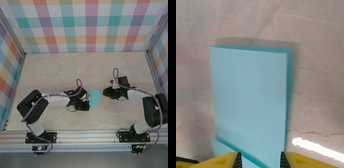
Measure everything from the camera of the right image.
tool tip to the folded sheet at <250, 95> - 74 millimeters.
